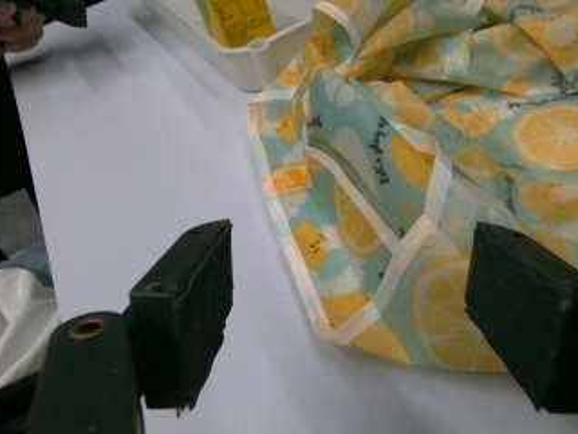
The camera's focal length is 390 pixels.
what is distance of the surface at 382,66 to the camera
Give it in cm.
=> Maybe 23.7 centimetres.
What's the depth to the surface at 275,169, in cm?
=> 23.7 centimetres, roughly.
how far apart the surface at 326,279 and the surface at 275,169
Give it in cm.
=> Somewhere around 8.3 centimetres.
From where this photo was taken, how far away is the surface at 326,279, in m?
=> The depth is 0.183 metres.
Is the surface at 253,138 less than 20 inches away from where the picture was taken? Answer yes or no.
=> yes
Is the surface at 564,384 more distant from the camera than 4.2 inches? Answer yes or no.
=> no
